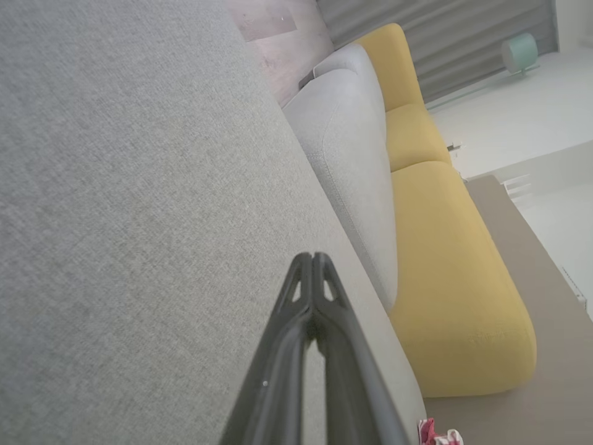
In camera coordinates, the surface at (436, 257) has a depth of 100.9 centimetres.
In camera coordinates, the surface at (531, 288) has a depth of 106.6 centimetres.
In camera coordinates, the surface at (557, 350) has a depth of 85.4 centimetres.
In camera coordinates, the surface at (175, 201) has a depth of 17.6 centimetres.
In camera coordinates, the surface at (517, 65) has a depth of 276.4 centimetres.
